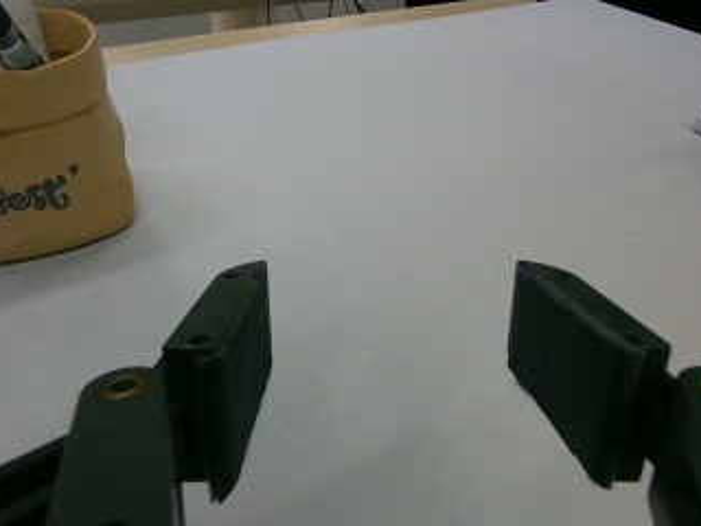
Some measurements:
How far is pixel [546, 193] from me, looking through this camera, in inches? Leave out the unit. 10.5
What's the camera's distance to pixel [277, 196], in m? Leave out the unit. 0.246
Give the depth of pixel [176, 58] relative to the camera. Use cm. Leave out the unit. 36.6
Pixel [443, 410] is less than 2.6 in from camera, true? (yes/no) No
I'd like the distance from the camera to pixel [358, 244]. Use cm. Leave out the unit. 22.3
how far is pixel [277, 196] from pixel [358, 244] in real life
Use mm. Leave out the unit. 54
